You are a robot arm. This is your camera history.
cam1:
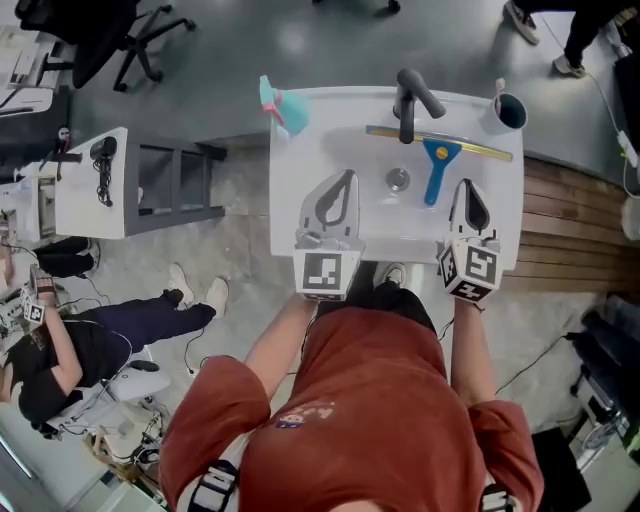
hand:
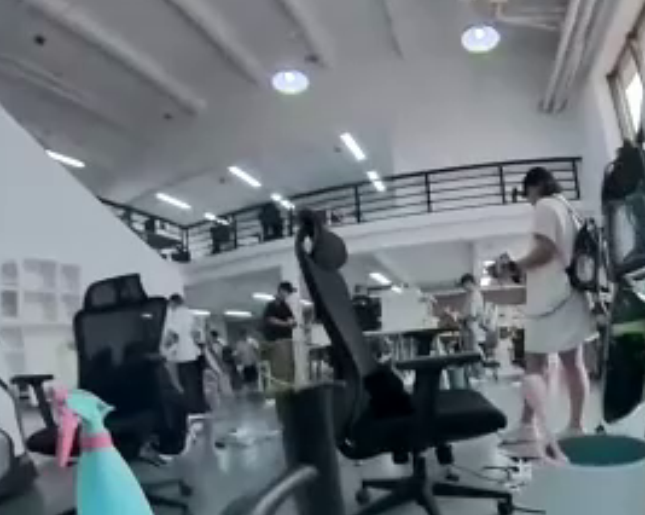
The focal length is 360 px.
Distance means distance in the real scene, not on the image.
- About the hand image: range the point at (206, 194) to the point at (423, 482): 7.66 metres
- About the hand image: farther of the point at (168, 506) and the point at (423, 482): the point at (168, 506)
